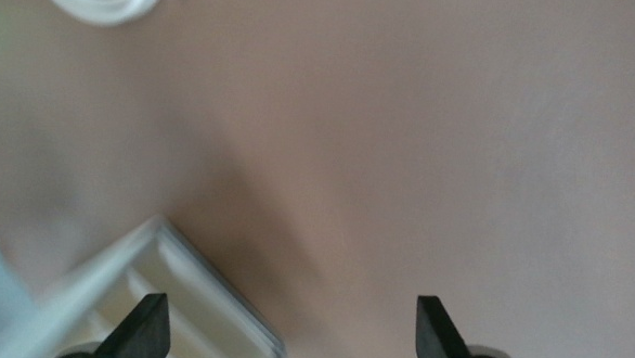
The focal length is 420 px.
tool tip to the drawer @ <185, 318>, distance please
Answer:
45 centimetres
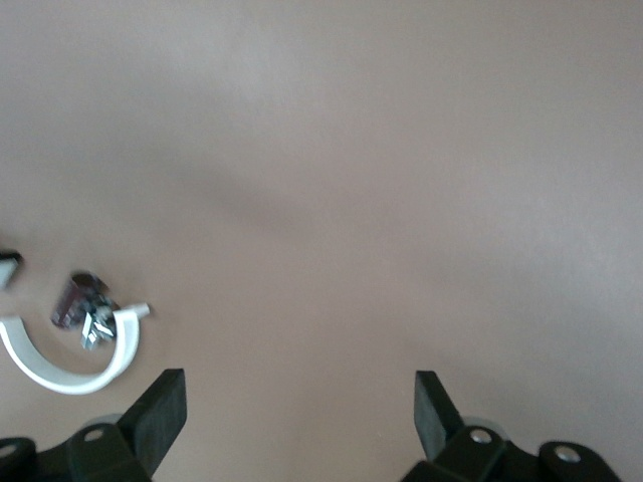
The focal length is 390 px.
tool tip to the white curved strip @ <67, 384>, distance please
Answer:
41 centimetres
